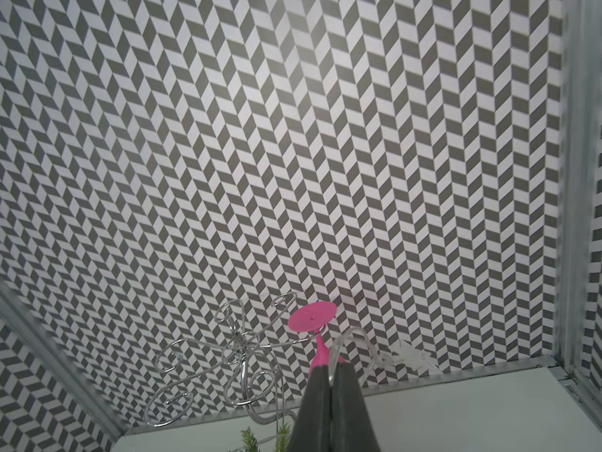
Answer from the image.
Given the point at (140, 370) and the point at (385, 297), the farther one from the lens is the point at (140, 370).
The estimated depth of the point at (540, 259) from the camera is 0.44 m.
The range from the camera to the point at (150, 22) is 0.38 m.
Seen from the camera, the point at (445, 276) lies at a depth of 0.47 m.
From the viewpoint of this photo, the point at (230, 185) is 0.46 m away.
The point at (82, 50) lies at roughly 0.40 m from the camera.
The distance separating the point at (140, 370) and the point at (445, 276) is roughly 0.74 m.
